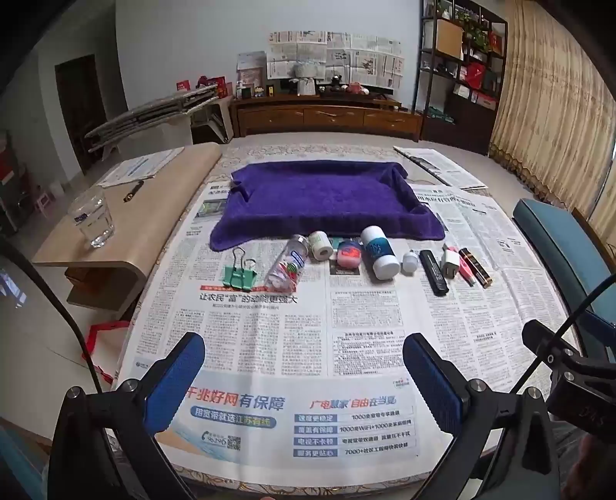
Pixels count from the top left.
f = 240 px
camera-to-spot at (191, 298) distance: 29.7 cm
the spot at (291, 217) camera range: 35.0 cm
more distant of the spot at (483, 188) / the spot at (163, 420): the spot at (483, 188)
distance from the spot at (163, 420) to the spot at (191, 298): 25.8 cm
